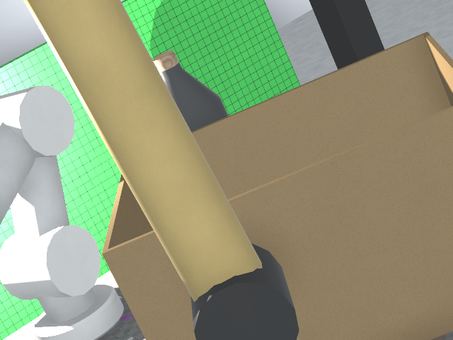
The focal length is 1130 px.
The distance between the lens and the spot at pixel (295, 259) is 112 cm.
Checking the spot at pixel (404, 212) against the spot at pixel (424, 77), the one with less depth is the spot at pixel (404, 212).
Between the spot at pixel (35, 265) and the spot at pixel (334, 256), the one that lies farther from the camera is the spot at pixel (35, 265).
